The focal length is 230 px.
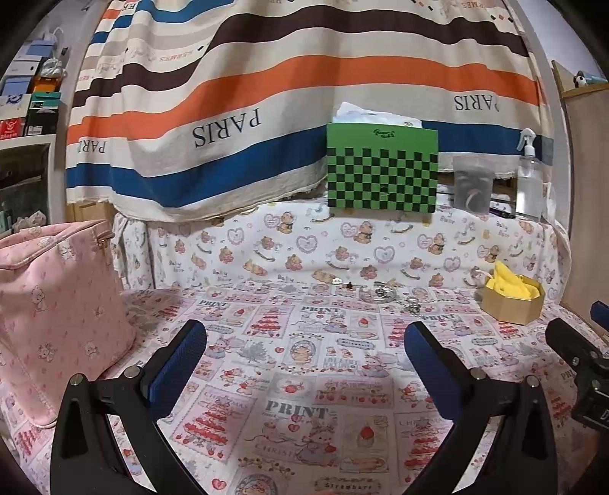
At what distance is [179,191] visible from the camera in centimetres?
35.7

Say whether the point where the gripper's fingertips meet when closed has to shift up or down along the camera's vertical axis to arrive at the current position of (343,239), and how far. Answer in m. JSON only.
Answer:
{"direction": "up", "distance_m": 0.059}

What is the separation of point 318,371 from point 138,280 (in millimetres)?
503

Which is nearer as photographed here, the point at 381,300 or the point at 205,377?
the point at 205,377

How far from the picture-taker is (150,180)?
13.93 inches

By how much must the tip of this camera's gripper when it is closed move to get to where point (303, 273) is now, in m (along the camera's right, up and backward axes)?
(0.001, -0.001, -0.288)

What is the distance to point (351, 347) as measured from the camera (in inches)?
9.61

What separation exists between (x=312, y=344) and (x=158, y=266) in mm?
414

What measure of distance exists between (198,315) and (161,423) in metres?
0.199

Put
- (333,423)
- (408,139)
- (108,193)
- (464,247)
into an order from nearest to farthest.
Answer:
(333,423)
(408,139)
(464,247)
(108,193)

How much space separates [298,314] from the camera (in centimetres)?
30.7

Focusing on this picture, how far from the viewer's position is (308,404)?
174mm

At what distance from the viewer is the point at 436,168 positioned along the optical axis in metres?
0.297

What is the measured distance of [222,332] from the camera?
0.276 metres

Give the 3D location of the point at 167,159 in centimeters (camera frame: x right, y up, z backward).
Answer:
(-23.0, 16.1, -32.4)

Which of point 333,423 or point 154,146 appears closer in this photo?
point 333,423

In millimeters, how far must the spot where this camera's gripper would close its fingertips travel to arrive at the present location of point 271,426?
109

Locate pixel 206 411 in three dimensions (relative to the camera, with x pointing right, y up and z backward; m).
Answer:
(-0.084, -0.137, -0.157)

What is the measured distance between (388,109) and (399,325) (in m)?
0.392

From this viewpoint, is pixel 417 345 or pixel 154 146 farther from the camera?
pixel 154 146

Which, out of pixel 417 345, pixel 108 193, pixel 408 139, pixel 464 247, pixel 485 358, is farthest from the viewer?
pixel 108 193

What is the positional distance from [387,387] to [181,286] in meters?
0.456

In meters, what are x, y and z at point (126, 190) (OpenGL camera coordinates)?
(-0.411, 0.148, -0.415)

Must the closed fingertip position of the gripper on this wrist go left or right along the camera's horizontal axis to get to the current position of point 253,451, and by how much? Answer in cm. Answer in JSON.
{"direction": "left", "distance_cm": 3.7}

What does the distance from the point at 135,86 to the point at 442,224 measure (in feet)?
2.157

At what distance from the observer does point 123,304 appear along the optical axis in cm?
33.0

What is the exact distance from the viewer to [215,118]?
1.044 feet
